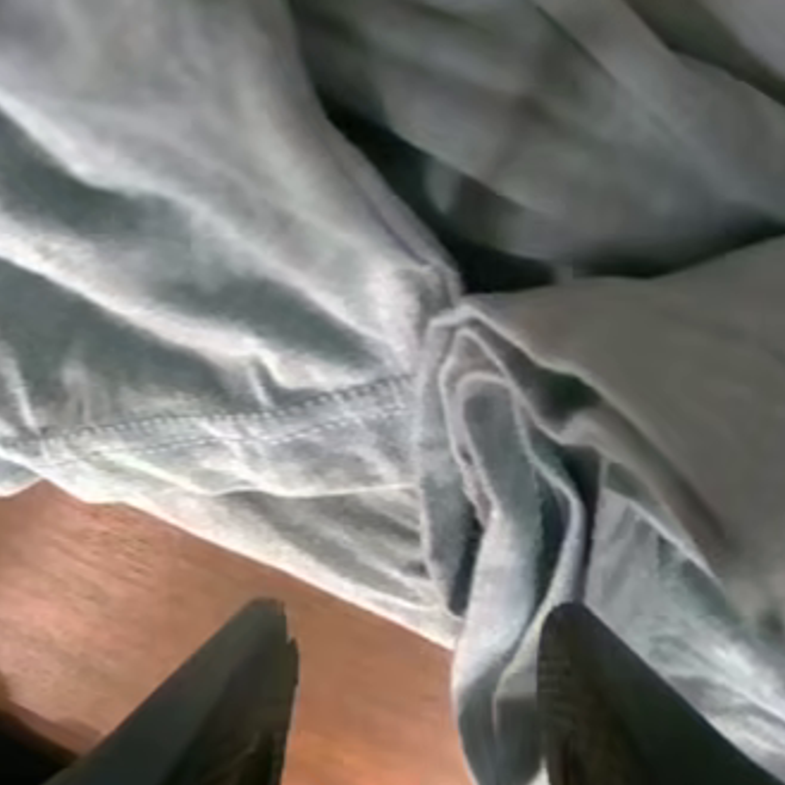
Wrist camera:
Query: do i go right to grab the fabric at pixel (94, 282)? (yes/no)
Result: No
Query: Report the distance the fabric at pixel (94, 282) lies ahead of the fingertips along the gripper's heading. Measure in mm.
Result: The fabric at pixel (94, 282): 55 mm.
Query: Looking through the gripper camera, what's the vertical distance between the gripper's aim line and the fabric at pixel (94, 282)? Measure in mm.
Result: I'd say 27 mm up.
